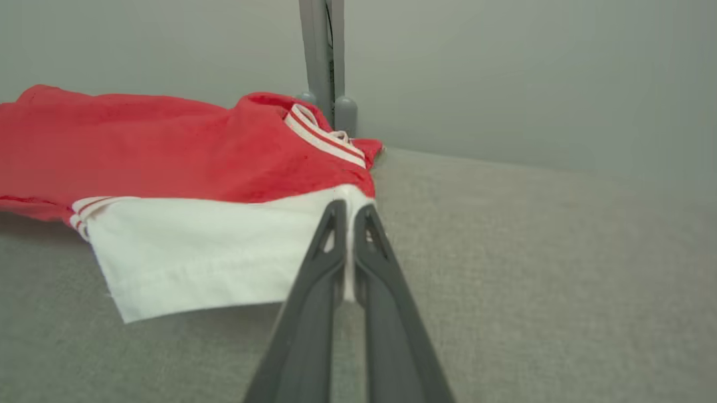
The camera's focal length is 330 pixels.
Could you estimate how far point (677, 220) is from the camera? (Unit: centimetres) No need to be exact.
About 24 cm
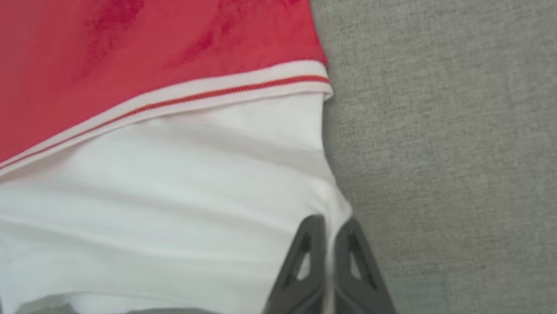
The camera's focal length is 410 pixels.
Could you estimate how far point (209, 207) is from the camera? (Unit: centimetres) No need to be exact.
About 16 cm
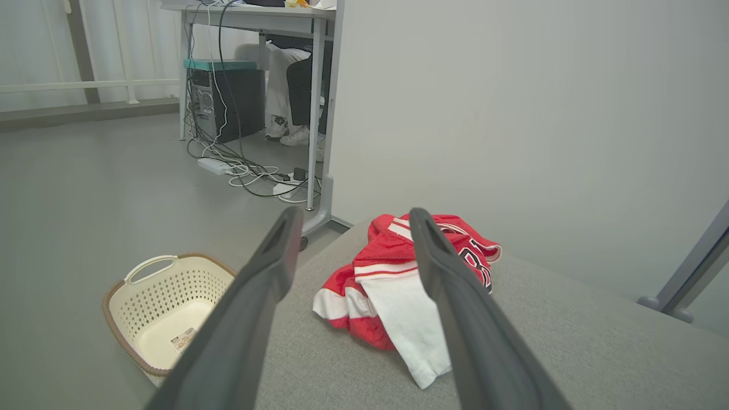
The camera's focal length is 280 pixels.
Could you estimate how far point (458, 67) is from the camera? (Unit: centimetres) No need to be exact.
About 71 cm
